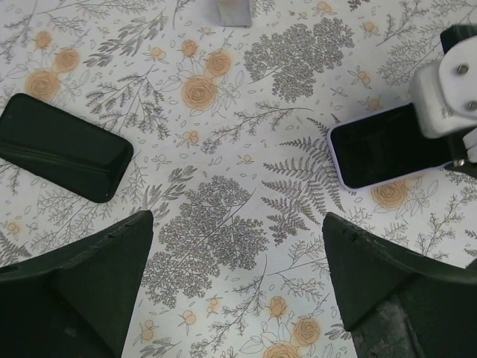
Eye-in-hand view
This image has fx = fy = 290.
remaining end effector advance to the cased phone ... 14.4 cm.
the flat black rounded slab ahead of fingertips along the gripper's pointing direction ... 15.0 cm.
side shift to align with the flat black rounded slab ... Left: 19.1 cm.
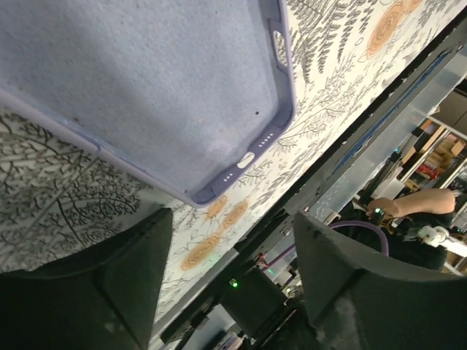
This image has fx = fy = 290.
side shift to align with the case at (146, 80) ... Left: 2.6 cm.
